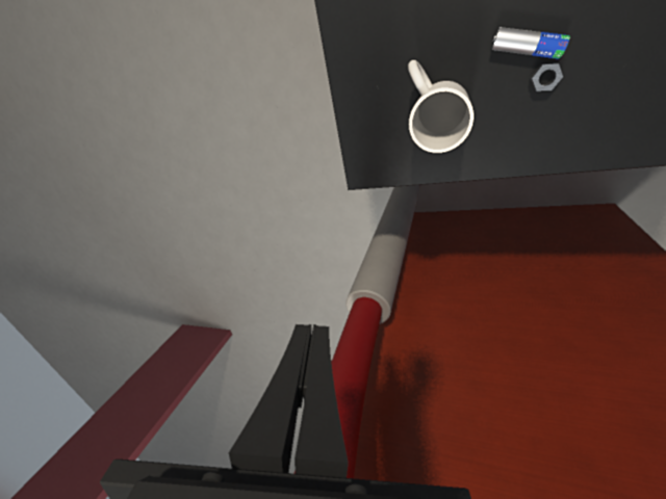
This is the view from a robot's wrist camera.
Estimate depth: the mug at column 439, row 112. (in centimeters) 40.1cm
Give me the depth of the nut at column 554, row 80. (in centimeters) 34.2cm
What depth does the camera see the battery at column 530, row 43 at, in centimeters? 32.6cm
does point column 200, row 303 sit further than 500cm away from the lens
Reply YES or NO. NO
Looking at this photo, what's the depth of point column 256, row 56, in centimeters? 109.1cm
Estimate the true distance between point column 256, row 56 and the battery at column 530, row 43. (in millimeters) 1018mm
